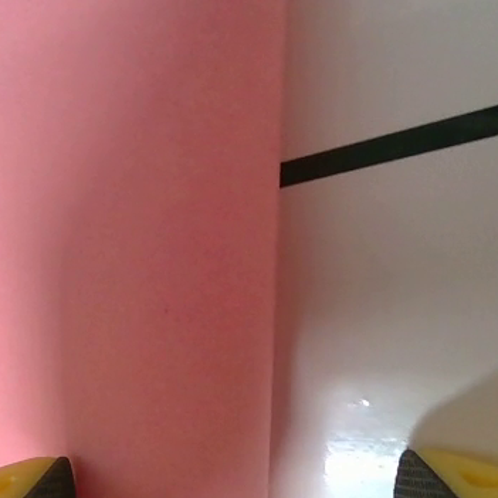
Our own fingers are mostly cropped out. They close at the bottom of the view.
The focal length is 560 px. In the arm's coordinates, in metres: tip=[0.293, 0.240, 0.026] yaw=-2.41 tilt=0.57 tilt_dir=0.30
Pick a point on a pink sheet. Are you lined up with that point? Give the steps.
Pink sheet: pixel (101, 67)
Where the gripper would land: (263, 452)
Offset right in the picture ≈ -0.022 m
Offset up in the picture ≈ 0.067 m
Picture right, in the arm's axes = (cos(yaw), sin(yaw)) = (cos(-2.41), sin(-2.41)) = (-0.744, -0.668)
Picture up, in the arm's axes = (-sin(yaw), cos(yaw)) = (0.668, -0.744)
Move = offset right · picture right + offset up · picture up = -0.022 · (-0.744, -0.668) + 0.067 · (0.668, -0.744) = (0.061, -0.035) m
Target = tip + move = (0.293, 0.240) + (0.061, -0.035) = (0.354, 0.205) m
Distance to move = √(0.061² + (-0.035)²) = 0.070 m
Lined up (within 0.02 m)? 0.070 ≥ 0.02, so no
